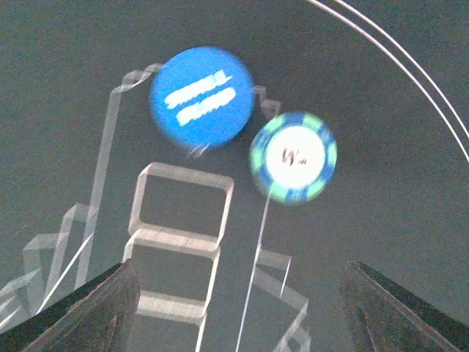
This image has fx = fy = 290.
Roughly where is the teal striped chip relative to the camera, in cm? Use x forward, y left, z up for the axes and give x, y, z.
13.8, -3.0, 1.0

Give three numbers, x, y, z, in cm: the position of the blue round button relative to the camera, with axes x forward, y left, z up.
14.2, 1.5, 4.0

